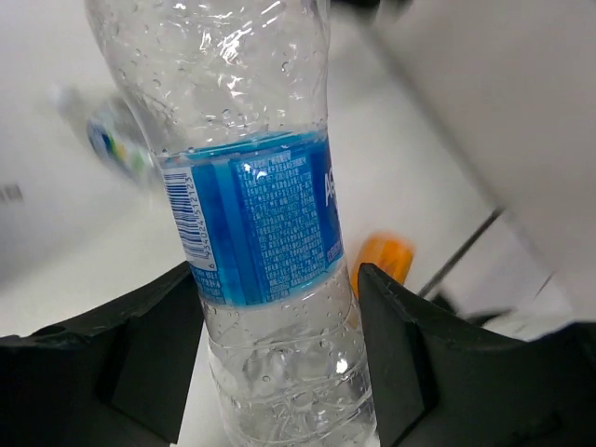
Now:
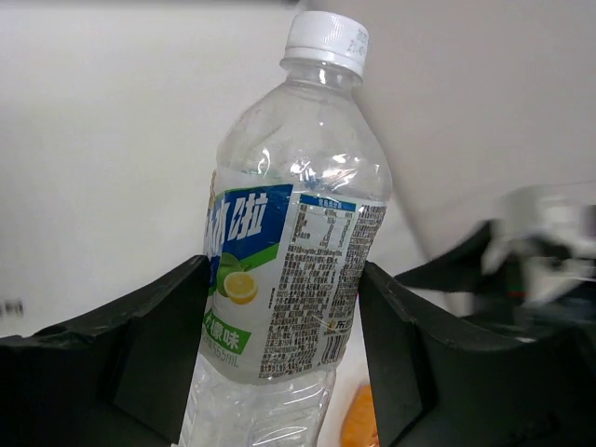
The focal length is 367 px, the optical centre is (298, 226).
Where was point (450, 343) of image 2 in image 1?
on the gripper
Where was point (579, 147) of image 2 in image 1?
out of view
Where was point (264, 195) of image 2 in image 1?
moved
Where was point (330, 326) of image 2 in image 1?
moved
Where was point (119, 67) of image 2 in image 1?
out of view
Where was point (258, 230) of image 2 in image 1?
moved
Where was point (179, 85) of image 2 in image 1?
out of view
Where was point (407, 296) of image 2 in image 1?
on the gripper
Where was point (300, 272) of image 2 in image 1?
moved
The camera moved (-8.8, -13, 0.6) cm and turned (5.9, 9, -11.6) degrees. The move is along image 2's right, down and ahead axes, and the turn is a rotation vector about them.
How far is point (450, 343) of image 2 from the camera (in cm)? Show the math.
Same point in image 1: it moves with the camera, so can't triangulate
Depth by eye ≈ 6.6 cm
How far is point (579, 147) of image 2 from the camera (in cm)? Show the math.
Same point in image 1: out of view, so can't triangulate
Depth by eye ≈ 43.8 cm
